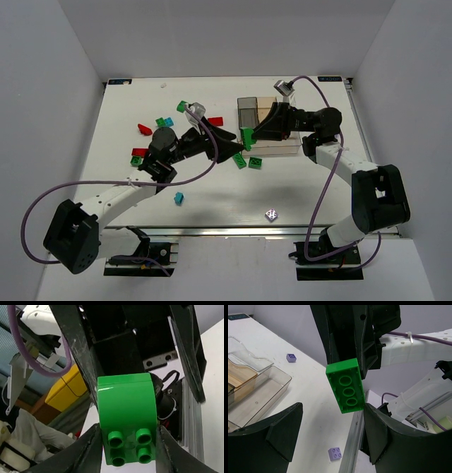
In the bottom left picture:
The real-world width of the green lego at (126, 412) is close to three centimetres.
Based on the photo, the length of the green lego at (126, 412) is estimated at five centimetres.
